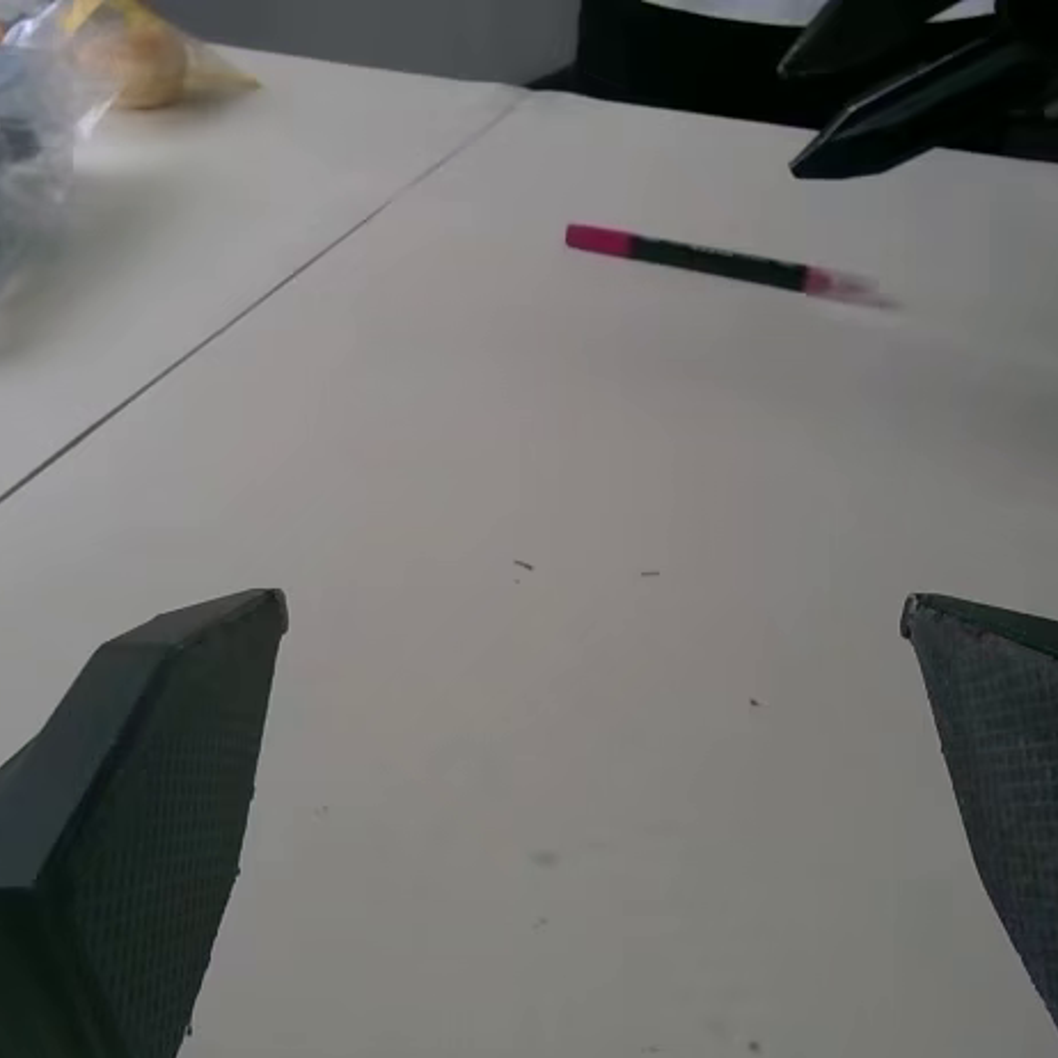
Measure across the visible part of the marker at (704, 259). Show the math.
Physical span ≈ 14.3 cm
Opposite edges: (565, 232), (882, 294)
Span in pixels = √((882 − 565)² + (294 − 232)²) = 323 px
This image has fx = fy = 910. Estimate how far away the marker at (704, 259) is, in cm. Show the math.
Distance from the camera = focal length × physical span / span in pixels = 910 × 14.3 / 323 = 40.3 cm
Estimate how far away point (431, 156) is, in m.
0.491
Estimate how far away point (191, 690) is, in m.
0.076
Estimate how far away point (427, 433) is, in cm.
29.4
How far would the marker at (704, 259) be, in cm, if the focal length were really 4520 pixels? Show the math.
Distance from the camera = focal length × physical span / span in pixels = 4520 × 14.3 / 323 = 200.1 cm
